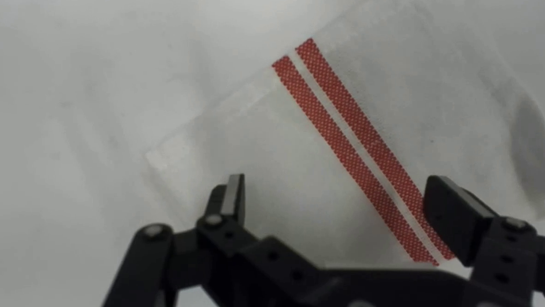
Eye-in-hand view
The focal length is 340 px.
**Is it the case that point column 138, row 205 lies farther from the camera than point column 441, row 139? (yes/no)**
yes

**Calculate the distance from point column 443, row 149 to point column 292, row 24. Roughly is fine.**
The distance of point column 443, row 149 from point column 292, row 24 is about 110mm.

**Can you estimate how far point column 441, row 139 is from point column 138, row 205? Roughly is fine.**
As the crow flies, point column 138, row 205 to point column 441, row 139 is 197mm.

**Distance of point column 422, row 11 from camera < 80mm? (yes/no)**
no

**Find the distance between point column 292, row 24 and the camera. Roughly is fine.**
From the lens, point column 292, row 24 is about 190mm away.

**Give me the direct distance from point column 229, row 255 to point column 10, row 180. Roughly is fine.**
From point column 229, row 255 to point column 10, row 180 it is 223mm.

